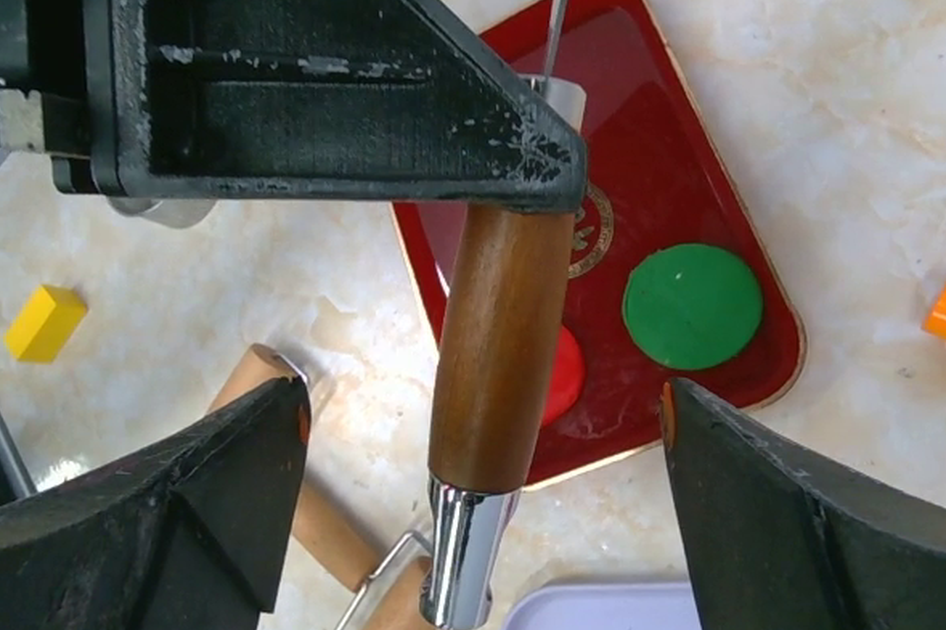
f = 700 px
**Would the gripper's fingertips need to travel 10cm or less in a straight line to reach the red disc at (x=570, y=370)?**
No

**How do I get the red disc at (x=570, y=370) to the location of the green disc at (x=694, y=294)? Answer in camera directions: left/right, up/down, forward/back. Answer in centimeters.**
5.7 to the right, then 3.7 up, then 1.4 back

